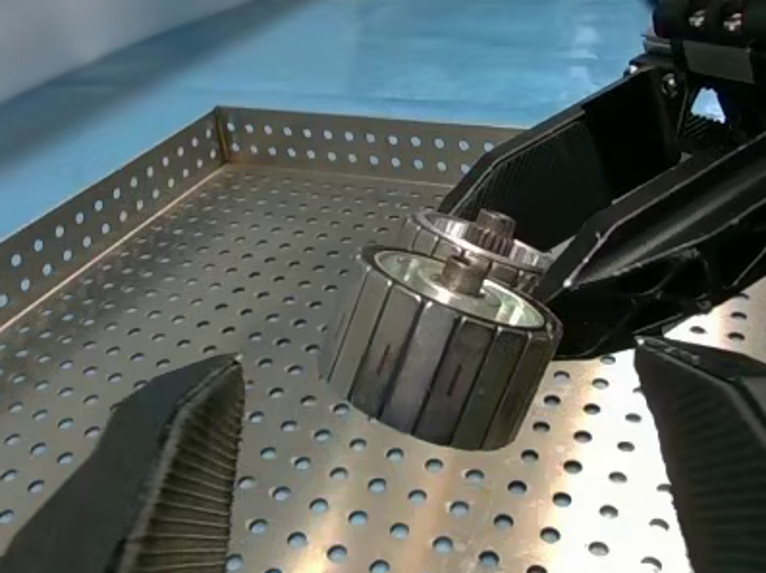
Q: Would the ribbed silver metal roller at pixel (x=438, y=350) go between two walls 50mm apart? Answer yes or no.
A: yes
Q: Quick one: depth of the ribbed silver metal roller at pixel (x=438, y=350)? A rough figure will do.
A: Around 108mm.
